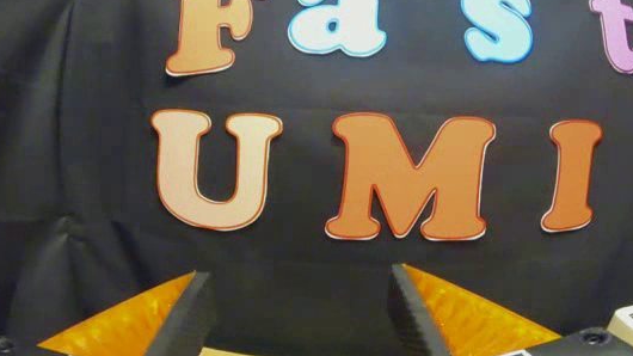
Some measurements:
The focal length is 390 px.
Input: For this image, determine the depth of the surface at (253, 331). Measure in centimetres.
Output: 87.6 cm.
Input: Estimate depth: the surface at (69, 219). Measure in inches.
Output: 33.7 in.
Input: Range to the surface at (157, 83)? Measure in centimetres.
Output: 87.8 cm.
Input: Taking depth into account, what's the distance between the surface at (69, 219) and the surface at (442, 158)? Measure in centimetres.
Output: 93.6 cm.
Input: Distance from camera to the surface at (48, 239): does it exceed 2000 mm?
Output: No.
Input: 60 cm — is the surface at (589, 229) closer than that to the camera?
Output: No.
